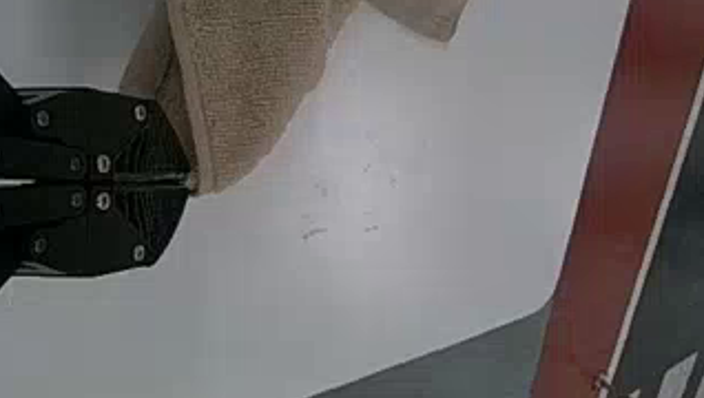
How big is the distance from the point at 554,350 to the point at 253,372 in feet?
8.10

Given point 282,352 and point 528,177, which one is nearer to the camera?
point 282,352

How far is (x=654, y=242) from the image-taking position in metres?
2.73

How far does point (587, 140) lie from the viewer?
471 millimetres

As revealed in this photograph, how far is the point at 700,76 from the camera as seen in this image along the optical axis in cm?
243.3

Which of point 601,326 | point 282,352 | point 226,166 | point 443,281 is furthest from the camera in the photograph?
point 601,326

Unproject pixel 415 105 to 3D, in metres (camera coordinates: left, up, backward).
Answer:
(-0.044, 0.067, -0.337)

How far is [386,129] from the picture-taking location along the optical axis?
330 mm

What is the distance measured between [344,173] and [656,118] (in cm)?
249.3

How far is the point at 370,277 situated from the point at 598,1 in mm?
310

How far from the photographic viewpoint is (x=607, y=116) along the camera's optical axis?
2.05 metres

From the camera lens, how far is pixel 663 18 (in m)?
2.05

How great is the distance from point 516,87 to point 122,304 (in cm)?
32.5

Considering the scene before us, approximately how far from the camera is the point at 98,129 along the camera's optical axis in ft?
0.50

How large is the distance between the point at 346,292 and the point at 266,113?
0.18 meters

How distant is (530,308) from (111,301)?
413 mm

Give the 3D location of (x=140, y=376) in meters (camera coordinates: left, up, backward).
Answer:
(0.126, -0.106, -0.288)

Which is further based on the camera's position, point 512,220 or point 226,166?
point 512,220

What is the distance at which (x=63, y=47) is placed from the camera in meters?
0.21

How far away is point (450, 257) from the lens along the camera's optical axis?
41.4cm

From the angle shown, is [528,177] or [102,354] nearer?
[102,354]

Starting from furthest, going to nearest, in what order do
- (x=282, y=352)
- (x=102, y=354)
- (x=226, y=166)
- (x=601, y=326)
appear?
(x=601, y=326) > (x=282, y=352) > (x=102, y=354) > (x=226, y=166)

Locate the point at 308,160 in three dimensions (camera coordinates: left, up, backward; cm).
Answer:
(2.7, 2.5, -30.3)
